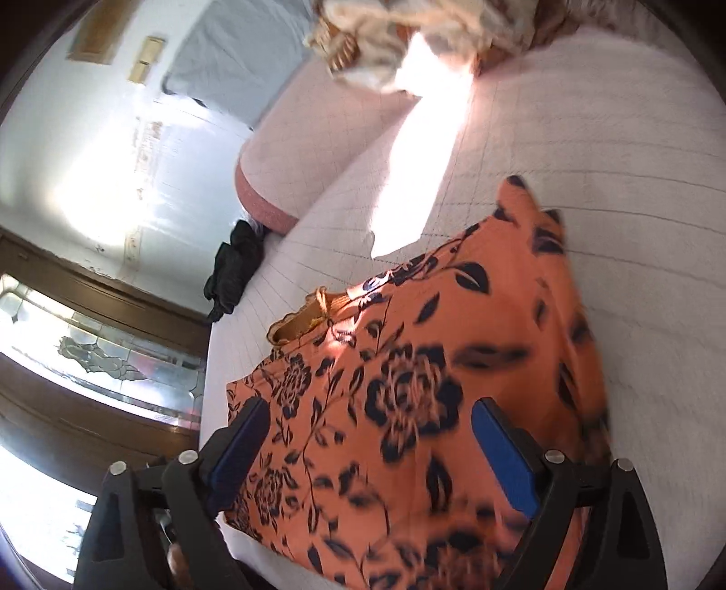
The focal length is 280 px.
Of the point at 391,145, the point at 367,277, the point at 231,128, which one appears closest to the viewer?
the point at 367,277

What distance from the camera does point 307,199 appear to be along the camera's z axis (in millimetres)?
569

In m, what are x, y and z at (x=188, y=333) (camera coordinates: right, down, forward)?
(-0.870, 0.079, 1.150)

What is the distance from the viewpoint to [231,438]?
0.255ft

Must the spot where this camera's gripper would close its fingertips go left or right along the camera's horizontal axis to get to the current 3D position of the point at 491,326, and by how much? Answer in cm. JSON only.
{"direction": "right", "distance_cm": 6.5}

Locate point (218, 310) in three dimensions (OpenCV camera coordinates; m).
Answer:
(-0.502, -0.023, 0.842)

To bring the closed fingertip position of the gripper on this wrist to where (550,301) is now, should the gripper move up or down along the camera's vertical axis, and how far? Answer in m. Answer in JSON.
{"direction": "up", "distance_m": 0.044}

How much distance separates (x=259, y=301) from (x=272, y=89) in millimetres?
512

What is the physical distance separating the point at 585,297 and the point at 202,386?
4.472 ft

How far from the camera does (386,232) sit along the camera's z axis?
29.4 cm

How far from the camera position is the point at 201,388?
1092 millimetres

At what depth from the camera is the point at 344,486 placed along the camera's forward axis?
172 mm

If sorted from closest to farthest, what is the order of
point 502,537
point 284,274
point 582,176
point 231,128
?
1. point 502,537
2. point 582,176
3. point 284,274
4. point 231,128

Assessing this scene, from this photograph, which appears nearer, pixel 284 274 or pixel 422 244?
pixel 422 244

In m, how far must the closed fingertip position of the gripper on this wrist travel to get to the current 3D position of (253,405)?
0.06

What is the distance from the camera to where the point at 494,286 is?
0.14 meters

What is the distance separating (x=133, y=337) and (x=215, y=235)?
2.011ft

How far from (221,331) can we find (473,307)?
840 mm

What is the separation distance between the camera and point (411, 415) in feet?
0.52

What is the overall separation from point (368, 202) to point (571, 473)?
0.36 m

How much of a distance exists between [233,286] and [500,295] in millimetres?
676

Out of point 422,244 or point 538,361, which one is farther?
point 422,244

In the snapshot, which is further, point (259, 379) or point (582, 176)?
point (259, 379)

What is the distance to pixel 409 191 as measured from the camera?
0.28 meters

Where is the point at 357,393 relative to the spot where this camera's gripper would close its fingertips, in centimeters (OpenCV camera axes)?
(-0.9, 2.0, 7.1)

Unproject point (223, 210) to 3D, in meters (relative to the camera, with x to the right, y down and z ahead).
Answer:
(-0.549, -0.402, 0.899)

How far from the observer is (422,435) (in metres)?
0.15
